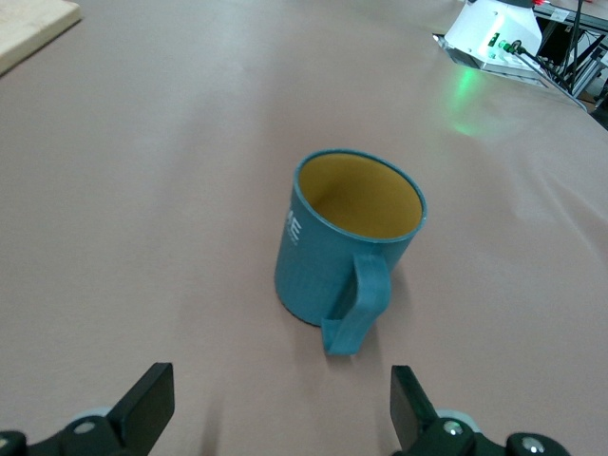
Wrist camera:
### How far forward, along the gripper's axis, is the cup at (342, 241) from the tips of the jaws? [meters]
0.03 meters

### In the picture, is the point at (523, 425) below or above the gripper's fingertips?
below

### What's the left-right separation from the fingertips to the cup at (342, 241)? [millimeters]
right 29 millimeters

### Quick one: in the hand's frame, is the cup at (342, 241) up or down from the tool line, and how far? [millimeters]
up 55 millimeters

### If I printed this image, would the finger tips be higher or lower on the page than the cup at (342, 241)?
lower

